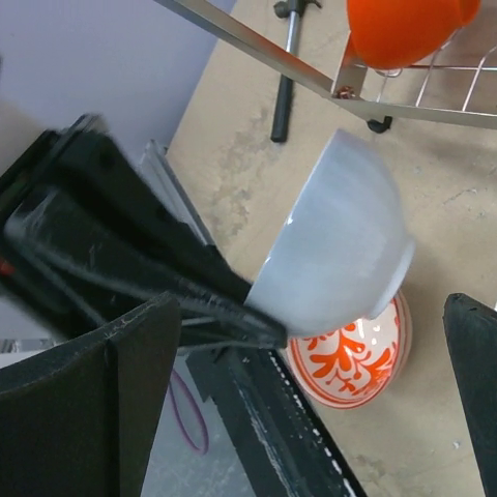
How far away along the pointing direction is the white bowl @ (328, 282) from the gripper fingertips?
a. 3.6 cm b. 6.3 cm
a
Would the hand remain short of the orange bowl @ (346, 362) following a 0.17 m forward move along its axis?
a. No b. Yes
a
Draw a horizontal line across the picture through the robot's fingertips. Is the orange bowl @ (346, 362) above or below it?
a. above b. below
b
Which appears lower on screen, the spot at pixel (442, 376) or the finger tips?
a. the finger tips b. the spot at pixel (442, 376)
b
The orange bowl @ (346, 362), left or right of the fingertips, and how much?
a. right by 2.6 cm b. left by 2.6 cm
a
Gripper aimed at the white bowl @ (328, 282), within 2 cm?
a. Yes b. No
b
